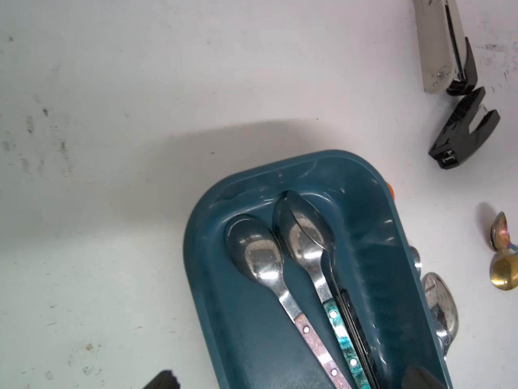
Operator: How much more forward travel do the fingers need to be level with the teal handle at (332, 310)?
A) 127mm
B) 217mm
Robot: A
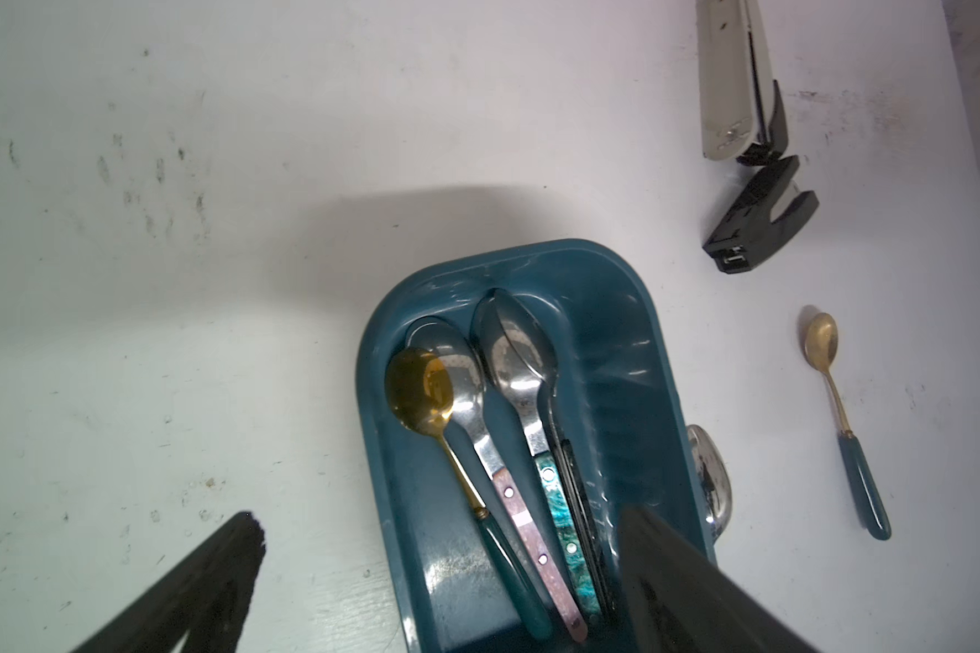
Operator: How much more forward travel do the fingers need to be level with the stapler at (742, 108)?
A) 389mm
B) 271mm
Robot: B
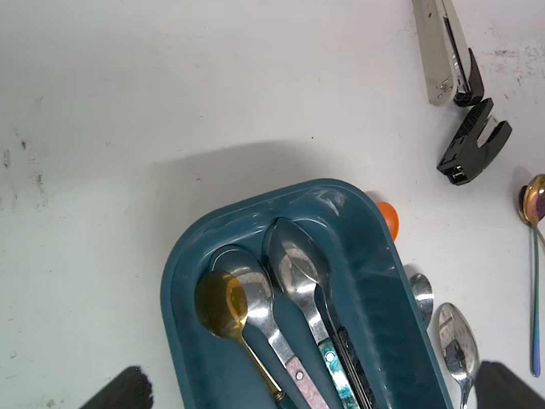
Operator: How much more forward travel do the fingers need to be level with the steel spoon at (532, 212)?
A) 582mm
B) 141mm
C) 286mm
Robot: C
